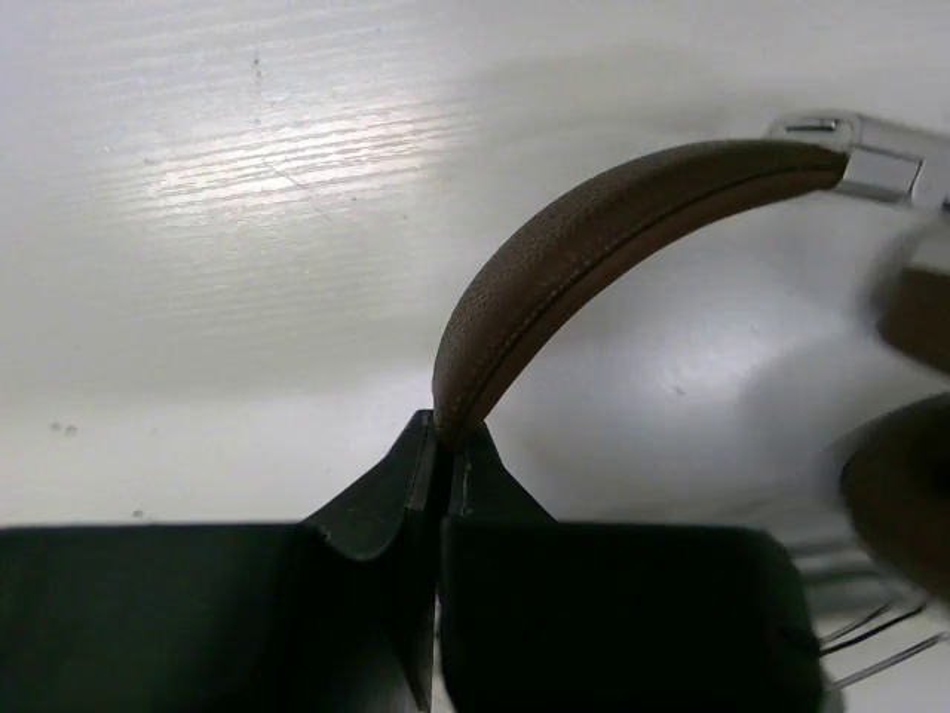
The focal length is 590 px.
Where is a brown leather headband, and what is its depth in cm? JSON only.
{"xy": [625, 214], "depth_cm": 10.8}
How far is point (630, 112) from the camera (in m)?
0.17
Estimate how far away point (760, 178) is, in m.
0.11
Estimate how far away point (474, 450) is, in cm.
11.5
